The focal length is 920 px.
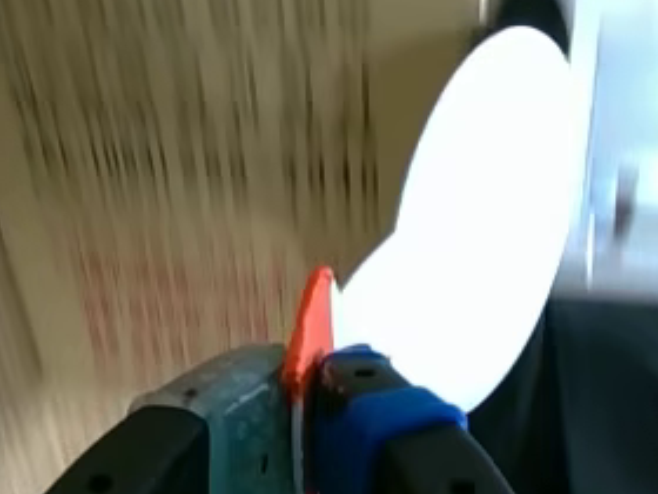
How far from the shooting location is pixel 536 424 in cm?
93.2

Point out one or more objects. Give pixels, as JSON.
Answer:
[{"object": "white paddle", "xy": [475, 224]}]

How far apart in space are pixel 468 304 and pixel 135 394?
0.087m

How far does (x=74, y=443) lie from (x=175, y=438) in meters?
0.168

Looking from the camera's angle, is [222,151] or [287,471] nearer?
[287,471]

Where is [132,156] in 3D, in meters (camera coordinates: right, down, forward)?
(-0.038, -0.017, 0.186)

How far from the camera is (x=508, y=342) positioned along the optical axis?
0.625 feet

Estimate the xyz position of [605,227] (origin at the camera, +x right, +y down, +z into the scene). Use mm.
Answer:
(827, -59, 2728)

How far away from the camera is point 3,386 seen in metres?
0.216

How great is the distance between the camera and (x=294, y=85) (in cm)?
16.8

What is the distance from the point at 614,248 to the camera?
2.719 m

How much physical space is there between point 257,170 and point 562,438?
0.809 meters

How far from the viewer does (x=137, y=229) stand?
19.5cm

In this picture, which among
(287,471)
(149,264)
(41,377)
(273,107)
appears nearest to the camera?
(287,471)

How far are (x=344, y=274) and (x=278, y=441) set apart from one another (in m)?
0.079

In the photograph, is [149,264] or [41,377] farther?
[41,377]

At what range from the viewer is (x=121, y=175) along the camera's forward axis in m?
0.189

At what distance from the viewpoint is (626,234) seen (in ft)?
8.868
